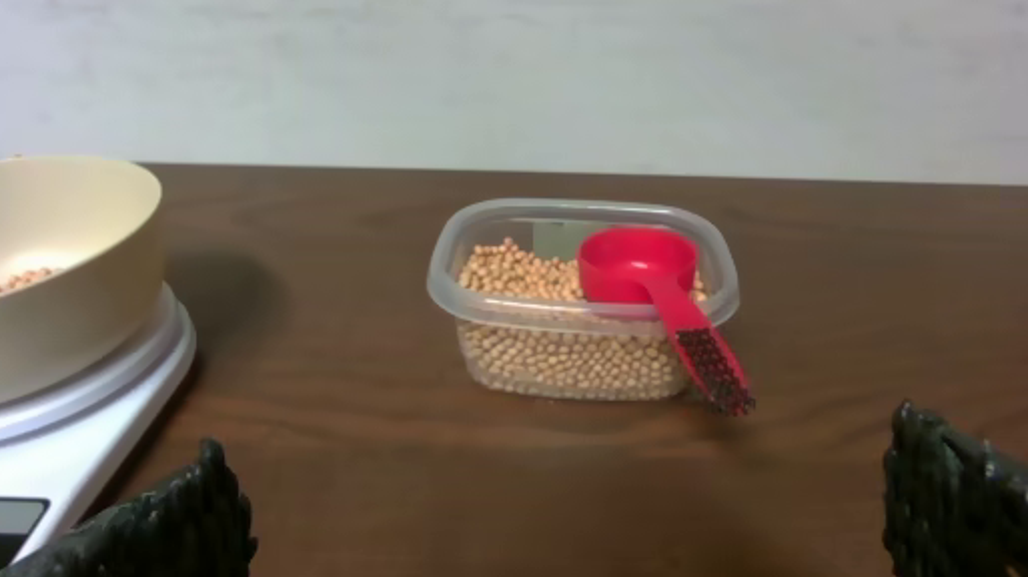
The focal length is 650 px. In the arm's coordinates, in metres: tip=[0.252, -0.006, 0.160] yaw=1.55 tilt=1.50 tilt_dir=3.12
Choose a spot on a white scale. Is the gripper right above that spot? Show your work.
White scale: pixel (15, 463)
Spot straight below the gripper: below the picture
Gap right in the picture ≈ -0.228 m
Gap up in the picture ≈ 0.136 m
Picture right, in the arm's axes = (cos(yaw), sin(yaw)) = (cos(1.55), sin(1.55)) = (0.021, 1.000)
Picture up, in the arm's axes = (-sin(yaw), cos(yaw)) = (-1.000, 0.021)
Move = gap right × picture right + gap up × picture up = -0.228 × (0.021, 1.000) + 0.136 × (-1.000, 0.021) = (-0.141, -0.225) m
Target = tip + move = (0.252, -0.006) + (-0.141, -0.225) = (0.111, -0.231) m
Distance to move = √((-0.141)² + (-0.225)²) = 0.266 m
Lined up (within 0.02 m)? 0.266 ≥ 0.02, so no
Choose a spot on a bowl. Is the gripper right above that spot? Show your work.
Bowl: pixel (11, 215)
Spot straight below the gripper: below the picture
Gap right in the picture ≈ -0.302 m
Gap up in the picture ≈ 0.263 m
Picture right, in the arm's axes = (cos(yaw), sin(yaw)) = (cos(1.55), sin(1.55)) = (0.021, 1.000)
Picture up, in the arm's axes = (-sin(yaw), cos(yaw)) = (-1.000, 0.021)
Move = gap right × picture right + gap up × picture up = -0.302 × (0.021, 1.000) + 0.263 × (-1.000, 0.021) = (-0.269, -0.296) m
Target = tip + move = (0.252, -0.006) + (-0.269, -0.296) = (-0.017, -0.302) m
Distance to move = √((-0.269)² + (-0.296)²) = 0.400 m
Lined up (within 0.02 m)? 0.400 ≥ 0.02, so no
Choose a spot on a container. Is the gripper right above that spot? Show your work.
Container: pixel (548, 347)
Spot straight below the gripper: below the picture
Gap right in the picture ≈ 0.004 m
Gap up in the picture ≈ 0.198 m
Picture right, in the arm's axes = (cos(yaw), sin(yaw)) = (cos(1.55), sin(1.55)) = (0.021, 1.000)
Picture up, in the arm's axes = (-sin(yaw), cos(yaw)) = (-1.000, 0.021)
Move = gap right × picture right + gap up × picture up = 0.004 × (0.021, 1.000) + 0.198 × (-1.000, 0.021) = (-0.198, 0.008) m
Target = tip + move = (0.252, -0.006) + (-0.198, 0.008) = (0.054, 0.002) m
Distance to move = √((-0.198)² + 0.008²) = 0.198 m
Lined up (within 0.02 m)? 0.198 ≥ 0.02, so no
